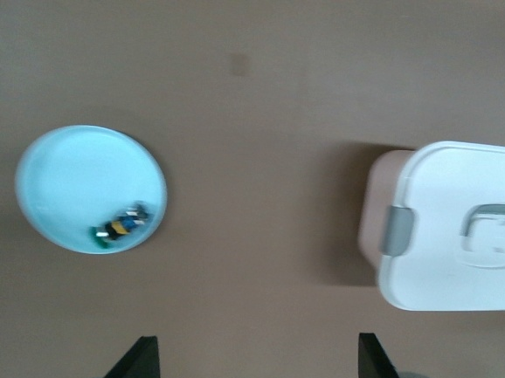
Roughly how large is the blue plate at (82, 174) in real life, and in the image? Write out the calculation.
Physical span ≈ 20.4 cm
Opposite edges: (16, 189), (165, 189)
Apparent span = 165 - 16 = 149 px
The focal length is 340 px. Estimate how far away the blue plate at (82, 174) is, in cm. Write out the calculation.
Depth = focal length × physical span / apparent span = 340 × 20.4 / 149 = 46.6 cm
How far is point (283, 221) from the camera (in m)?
0.56
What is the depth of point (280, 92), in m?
0.51
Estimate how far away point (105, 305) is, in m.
0.54
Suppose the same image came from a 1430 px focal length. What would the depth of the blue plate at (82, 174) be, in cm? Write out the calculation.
Depth = focal length × physical span / apparent span = 1430 × 20.4 / 149 = 195.8 cm
